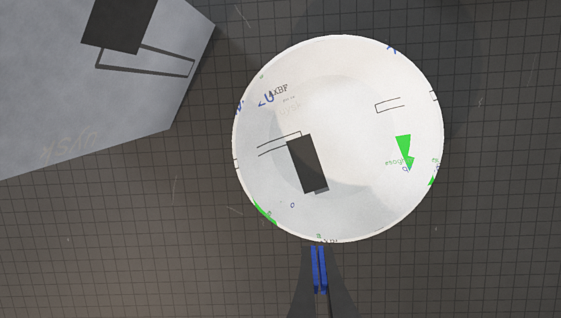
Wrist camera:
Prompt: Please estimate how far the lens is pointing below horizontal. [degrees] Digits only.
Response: 77

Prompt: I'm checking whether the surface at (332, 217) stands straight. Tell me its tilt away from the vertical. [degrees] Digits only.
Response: 41

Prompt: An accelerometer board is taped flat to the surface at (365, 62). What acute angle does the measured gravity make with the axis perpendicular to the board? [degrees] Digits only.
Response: 49

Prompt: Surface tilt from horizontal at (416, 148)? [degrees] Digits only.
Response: 51

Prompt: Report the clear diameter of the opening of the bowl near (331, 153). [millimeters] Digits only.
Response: 100

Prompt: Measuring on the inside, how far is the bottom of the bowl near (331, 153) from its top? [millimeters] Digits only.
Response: 21

